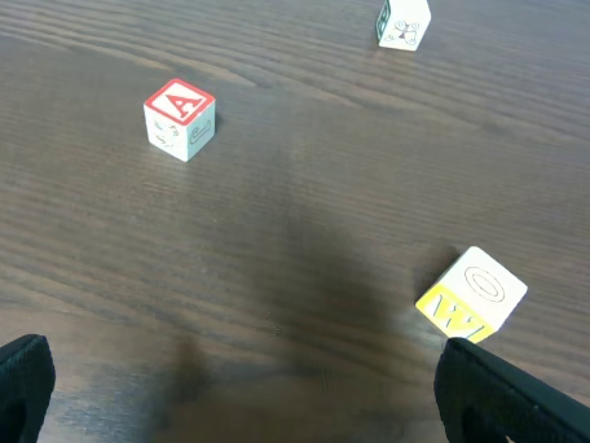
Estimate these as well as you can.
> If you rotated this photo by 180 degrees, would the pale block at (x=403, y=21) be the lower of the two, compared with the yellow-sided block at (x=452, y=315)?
yes
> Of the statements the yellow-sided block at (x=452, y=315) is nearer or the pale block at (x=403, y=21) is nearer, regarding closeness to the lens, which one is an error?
the pale block is nearer
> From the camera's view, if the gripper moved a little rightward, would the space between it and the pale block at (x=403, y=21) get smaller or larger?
smaller
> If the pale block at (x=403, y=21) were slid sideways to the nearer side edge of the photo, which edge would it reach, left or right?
right
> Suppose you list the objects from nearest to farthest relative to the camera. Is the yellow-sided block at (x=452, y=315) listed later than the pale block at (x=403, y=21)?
no
